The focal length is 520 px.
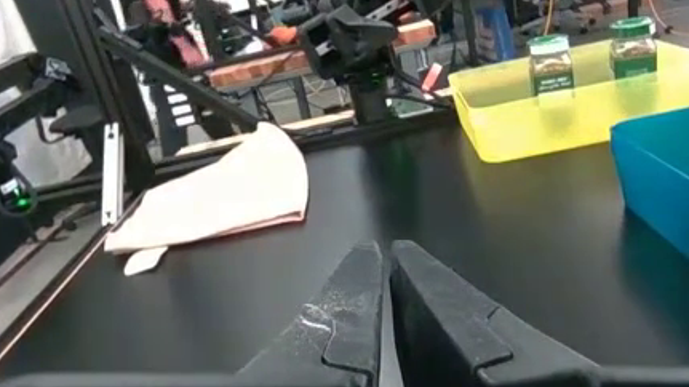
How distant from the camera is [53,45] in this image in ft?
10.711

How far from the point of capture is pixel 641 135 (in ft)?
1.394

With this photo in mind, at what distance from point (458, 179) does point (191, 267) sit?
28.9 cm

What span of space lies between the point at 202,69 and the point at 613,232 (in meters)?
1.645

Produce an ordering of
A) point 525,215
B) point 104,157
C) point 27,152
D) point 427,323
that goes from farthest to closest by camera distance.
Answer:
point 27,152
point 104,157
point 525,215
point 427,323

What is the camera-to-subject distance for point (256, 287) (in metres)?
0.456

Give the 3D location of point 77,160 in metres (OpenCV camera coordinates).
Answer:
(-1.709, -0.210, 3.333)

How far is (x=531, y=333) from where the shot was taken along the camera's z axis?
0.223 feet

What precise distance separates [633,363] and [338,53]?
0.402 m

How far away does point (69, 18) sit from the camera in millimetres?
694

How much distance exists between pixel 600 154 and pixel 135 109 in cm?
62.4

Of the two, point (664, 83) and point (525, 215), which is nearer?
point (525, 215)

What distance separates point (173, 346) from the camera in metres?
0.404

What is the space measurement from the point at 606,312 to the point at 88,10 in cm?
70.7

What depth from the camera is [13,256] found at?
9.665 feet

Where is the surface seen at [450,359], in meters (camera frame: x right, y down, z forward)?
(0.014, 0.021, 0.067)

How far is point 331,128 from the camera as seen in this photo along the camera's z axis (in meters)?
0.777

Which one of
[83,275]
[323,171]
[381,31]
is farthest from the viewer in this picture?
[323,171]

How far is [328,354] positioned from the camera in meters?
0.063

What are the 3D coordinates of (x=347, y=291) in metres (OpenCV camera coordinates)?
(0.000, 0.015, 0.081)

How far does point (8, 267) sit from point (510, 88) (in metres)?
3.001

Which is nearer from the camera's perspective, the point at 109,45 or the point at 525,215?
the point at 525,215

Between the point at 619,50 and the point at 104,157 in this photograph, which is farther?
the point at 104,157
